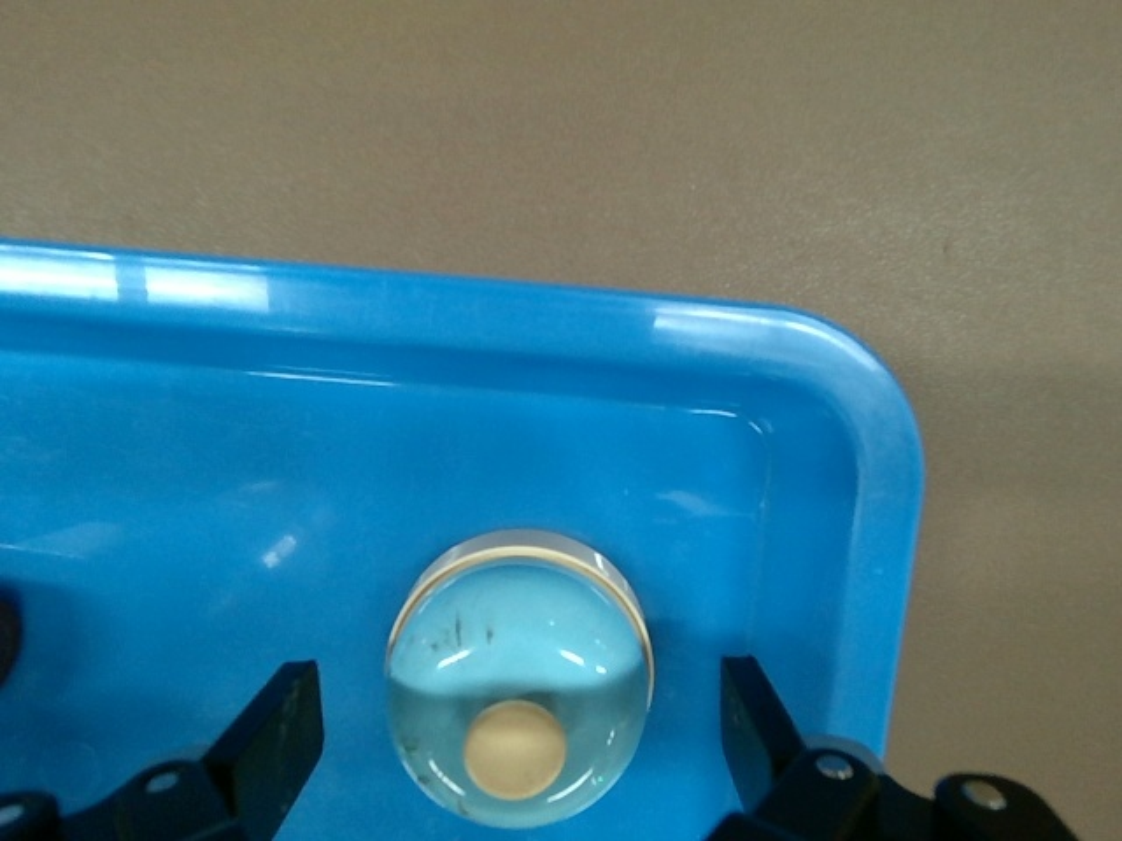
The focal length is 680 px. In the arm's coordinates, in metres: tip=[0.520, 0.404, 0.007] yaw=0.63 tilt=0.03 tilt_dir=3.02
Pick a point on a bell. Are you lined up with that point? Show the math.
Bell: at (521, 677)
Going straight down, the gripper lands at: (520, 669)
Gap right in the picture ≈ 0.003 m
Gap up in the picture ≈ 0.010 m
Picture right, in the arm's axes = (cos(yaw), sin(yaw)) = (cos(0.63), sin(0.63)) = (0.808, 0.589)
Picture up, in the arm's axes = (-sin(yaw), cos(yaw)) = (-0.589, 0.808)
Move = gap right × picture right + gap up × picture up = 0.003 × (0.808, 0.589) + 0.010 × (-0.589, 0.808) = (-0.003, 0.010) m
Target = tip + move = (0.520, 0.404) + (-0.003, 0.010) = (0.517, 0.414) m
Length of the move = √((-0.003)² + 0.010²) = 0.010 m
Lined up (within 0.02 m)? 0.010 < 0.02, so yes
